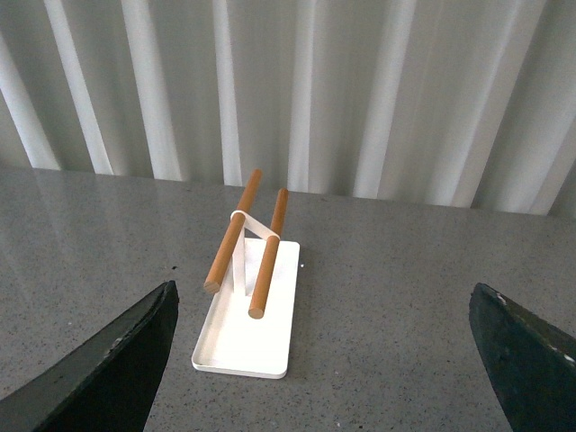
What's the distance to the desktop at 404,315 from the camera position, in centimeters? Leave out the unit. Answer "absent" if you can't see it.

46.8

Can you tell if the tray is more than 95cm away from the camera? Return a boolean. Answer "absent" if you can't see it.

false

